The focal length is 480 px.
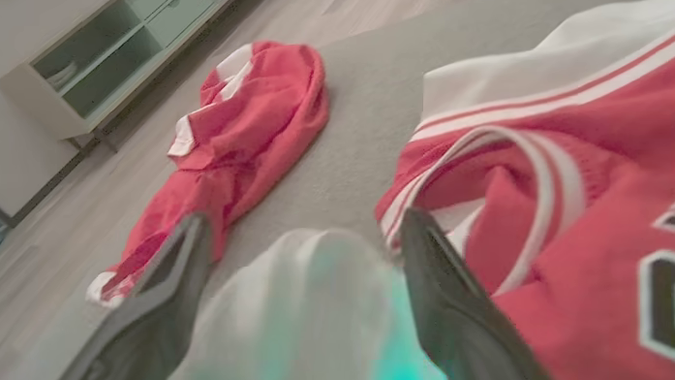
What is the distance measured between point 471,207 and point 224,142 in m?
0.175

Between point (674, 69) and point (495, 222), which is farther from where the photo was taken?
point (674, 69)

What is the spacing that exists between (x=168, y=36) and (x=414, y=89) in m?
2.168

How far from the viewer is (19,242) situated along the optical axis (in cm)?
181.1

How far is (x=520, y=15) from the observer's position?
0.333 m

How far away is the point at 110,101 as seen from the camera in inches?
80.08

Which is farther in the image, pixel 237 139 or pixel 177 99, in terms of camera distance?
pixel 177 99

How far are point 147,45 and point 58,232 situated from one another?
98.4 cm

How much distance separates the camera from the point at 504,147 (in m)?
0.193

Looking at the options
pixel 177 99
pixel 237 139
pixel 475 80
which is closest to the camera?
pixel 475 80

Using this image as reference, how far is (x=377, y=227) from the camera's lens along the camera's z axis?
247 millimetres

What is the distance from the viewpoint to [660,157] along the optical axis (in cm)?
18.0

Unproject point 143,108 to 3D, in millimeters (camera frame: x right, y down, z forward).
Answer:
(-964, -408, 2305)

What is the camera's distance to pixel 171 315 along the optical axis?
0.261 feet

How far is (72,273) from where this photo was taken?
1.367 m

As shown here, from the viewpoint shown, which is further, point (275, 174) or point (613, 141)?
point (275, 174)

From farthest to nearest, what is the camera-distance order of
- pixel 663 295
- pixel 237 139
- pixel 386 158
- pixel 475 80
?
pixel 237 139 → pixel 386 158 → pixel 475 80 → pixel 663 295

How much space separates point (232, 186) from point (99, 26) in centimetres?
208.1

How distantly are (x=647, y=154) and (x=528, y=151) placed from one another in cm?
4.5

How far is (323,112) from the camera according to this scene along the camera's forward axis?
0.363 meters

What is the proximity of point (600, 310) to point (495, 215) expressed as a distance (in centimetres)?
4.8

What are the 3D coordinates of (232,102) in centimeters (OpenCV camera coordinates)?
(-8.3, -6.9, 37.2)

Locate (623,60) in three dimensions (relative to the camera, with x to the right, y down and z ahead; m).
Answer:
(0.127, -0.058, 0.222)
